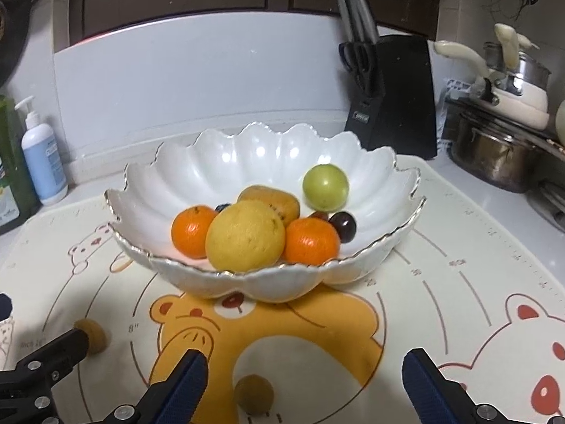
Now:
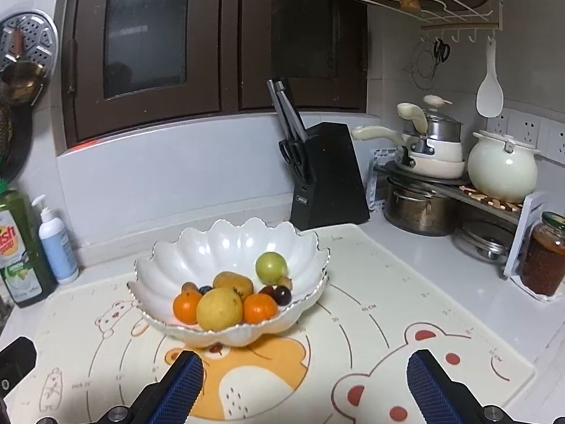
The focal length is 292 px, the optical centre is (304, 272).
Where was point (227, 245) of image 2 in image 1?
[262, 154]
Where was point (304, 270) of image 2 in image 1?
[373, 195]
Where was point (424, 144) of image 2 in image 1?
[510, 82]
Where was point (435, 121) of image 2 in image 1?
[524, 59]
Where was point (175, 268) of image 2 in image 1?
[184, 178]
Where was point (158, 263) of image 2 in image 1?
[162, 169]
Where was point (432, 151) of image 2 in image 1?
[518, 92]
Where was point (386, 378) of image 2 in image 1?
[494, 374]
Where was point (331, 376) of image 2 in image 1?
hidden
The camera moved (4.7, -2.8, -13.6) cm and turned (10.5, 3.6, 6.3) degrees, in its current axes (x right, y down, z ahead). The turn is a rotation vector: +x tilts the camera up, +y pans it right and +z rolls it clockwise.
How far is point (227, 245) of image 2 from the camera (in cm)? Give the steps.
In image 1: (262, 154)
Lens distortion: too large to triangulate
Estimated depth ≈ 49.7 cm
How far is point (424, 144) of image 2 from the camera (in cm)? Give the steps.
In image 1: (510, 82)
Lens distortion: too large to triangulate
Estimated depth ≈ 54.8 cm
